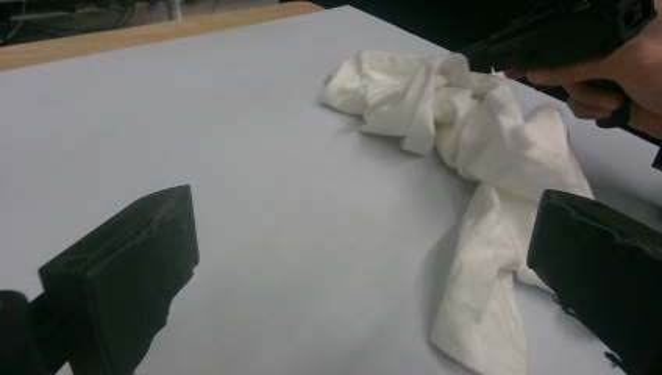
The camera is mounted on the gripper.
What's the depth of the cloth at (469, 124) in this frame?

0.266 m

What distance is pixel (145, 341) from the camera at?

0.064 m

How far is pixel (581, 33) from where the picture was taken?

0.222 m

